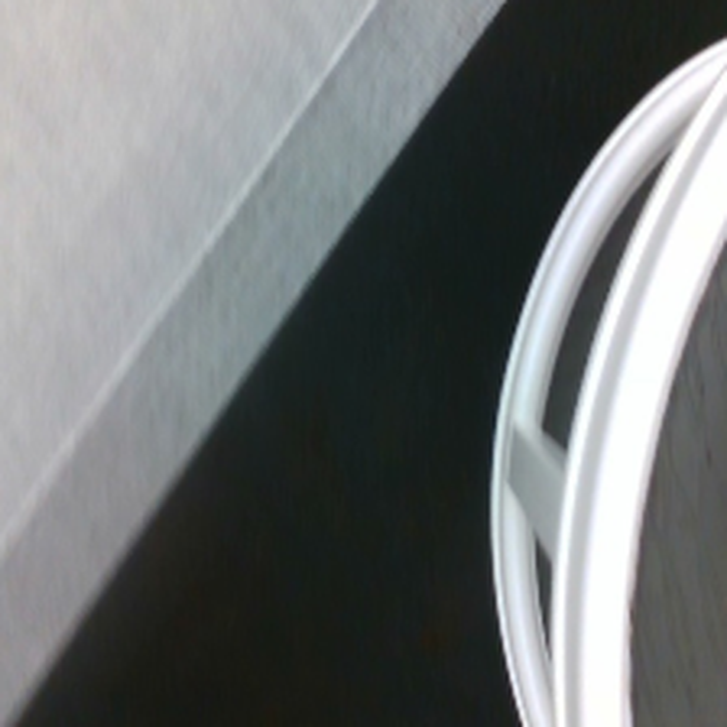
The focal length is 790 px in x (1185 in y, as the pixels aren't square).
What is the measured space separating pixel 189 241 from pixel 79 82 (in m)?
0.073

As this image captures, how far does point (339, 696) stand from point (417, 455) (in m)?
0.087

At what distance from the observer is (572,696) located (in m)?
0.222

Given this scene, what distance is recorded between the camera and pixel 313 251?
0.391 metres

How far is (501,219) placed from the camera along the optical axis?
0.388 m

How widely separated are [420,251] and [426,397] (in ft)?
0.157

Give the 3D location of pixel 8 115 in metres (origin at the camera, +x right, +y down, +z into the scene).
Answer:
(-0.178, -0.081, 0.392)

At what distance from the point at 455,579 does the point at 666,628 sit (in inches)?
6.88

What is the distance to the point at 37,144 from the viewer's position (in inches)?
15.44

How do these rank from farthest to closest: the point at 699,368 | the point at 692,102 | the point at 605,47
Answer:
the point at 605,47
the point at 692,102
the point at 699,368

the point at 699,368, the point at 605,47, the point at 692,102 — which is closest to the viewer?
the point at 699,368

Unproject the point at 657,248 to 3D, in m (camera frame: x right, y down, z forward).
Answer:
(0.076, -0.021, 0.216)

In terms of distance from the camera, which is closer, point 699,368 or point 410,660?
point 699,368

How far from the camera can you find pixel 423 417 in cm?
39.0

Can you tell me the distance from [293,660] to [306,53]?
0.650 ft

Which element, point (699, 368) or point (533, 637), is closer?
point (699, 368)

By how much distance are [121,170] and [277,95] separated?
0.262 feet

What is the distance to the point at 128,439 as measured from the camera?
0.393m

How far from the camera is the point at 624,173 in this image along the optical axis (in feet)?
1.186

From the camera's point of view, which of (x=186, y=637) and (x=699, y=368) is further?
(x=186, y=637)

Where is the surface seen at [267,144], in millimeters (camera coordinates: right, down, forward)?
(-53, -72, 391)

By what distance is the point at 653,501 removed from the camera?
0.221 metres

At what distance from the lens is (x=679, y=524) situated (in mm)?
221
